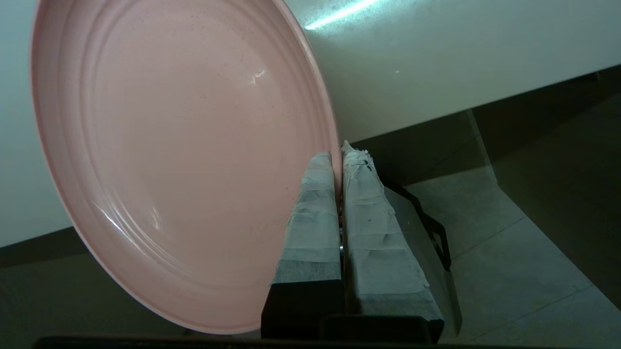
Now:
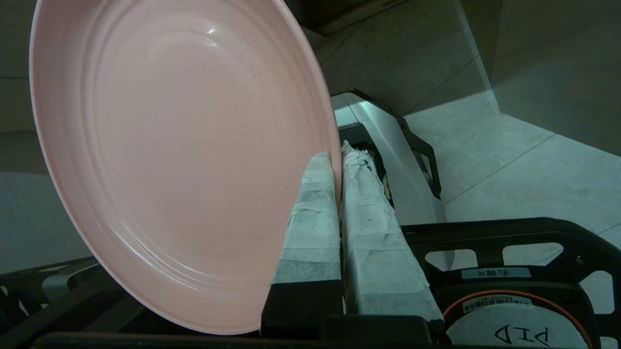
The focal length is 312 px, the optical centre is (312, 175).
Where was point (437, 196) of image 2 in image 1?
[447, 268]
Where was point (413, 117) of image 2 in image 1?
[418, 185]
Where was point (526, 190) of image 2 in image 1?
[519, 251]
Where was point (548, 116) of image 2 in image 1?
[560, 241]
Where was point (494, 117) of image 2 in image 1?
[493, 189]
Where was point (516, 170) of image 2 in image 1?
[511, 234]
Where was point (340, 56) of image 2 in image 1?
hidden
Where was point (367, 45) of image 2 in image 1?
hidden
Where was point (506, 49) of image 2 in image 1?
[519, 167]
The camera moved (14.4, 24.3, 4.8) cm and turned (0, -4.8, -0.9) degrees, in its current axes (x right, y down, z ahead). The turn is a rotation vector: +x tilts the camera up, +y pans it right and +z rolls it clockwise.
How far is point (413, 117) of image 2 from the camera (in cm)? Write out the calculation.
In image 1: (418, 185)
Lens distortion: small
With the camera's turn undone = (418, 185) rotated by (0, 4.8, 0.9) degrees = (448, 187)
Disparity in y = 187 - 117 = 70 px
Pixels from centre = 187 - 175 = 12 px
Depth = (focal length · move down - pixels from centre · move ahead) / disparity = (312 · 24.3 - 12 · 4.8) / 70 = (7581.6 - 57.6) / 70 = 7524 / 70 = 107.5 cm
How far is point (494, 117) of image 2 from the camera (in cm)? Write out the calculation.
In image 1: (493, 189)
Lens distortion: small
With the camera's turn undone = (493, 189) rotated by (0, 4.8, 0.9) degrees = (530, 193)
Disparity in y = 193 - 117 = 76 px
Pixels from centre = 193 - 175 = 18 px
Depth = (focal length · move down - pixels from centre · move ahead) / disparity = (312 · 24.3 - 18 · 4.8) / 76 = (7581.6 - 86.4) / 76 = 7495.2 / 76 = 98.6 cm
